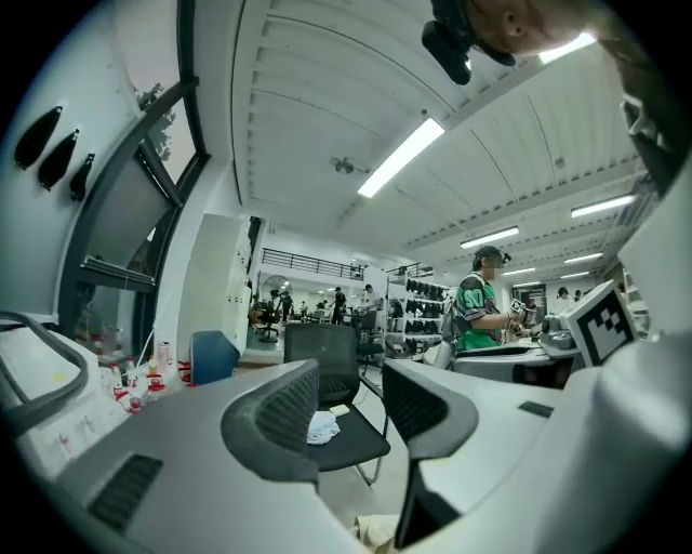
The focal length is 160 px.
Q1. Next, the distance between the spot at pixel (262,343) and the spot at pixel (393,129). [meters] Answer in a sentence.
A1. That's roughly 3.88 metres.

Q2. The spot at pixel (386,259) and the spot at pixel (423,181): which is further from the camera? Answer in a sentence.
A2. It would be the spot at pixel (386,259).

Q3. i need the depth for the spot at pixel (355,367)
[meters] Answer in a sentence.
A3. The depth is 1.00 metres.

